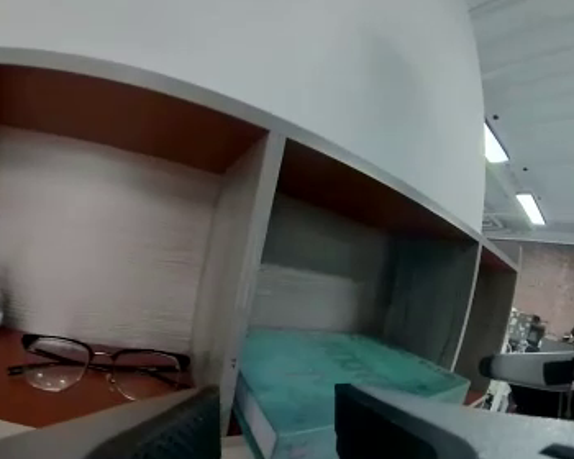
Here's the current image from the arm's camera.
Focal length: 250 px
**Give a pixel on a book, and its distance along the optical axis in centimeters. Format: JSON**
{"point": [346, 374], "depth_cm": 19.7}

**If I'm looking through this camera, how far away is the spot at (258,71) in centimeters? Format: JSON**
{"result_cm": 27.8}

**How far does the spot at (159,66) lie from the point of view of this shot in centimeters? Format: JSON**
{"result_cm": 22.7}

